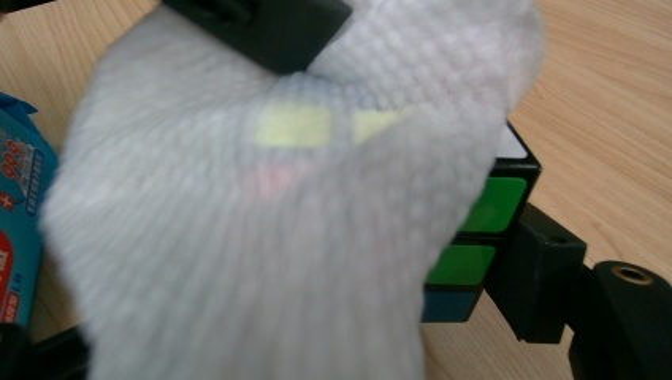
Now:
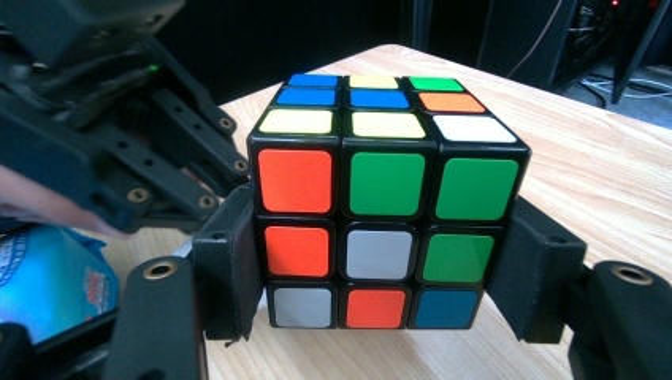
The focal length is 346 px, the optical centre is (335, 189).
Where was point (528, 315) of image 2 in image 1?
on the gripper
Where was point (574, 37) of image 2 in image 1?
out of view
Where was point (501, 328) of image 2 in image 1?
hidden
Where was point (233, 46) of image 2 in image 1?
out of view
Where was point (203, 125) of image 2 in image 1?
out of view
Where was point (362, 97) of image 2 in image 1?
out of view
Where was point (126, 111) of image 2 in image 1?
out of view
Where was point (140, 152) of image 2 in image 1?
out of view
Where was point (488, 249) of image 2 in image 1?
moved
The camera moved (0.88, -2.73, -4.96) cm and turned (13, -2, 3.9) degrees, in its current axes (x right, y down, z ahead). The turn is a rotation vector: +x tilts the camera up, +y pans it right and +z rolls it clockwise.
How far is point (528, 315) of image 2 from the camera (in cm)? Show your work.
In image 1: it moves with the camera, so can't triangulate
Estimated depth ≈ 7.0 cm
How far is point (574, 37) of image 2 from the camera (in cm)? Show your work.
In image 1: out of view, so can't triangulate
Estimated depth ≈ 135.4 cm
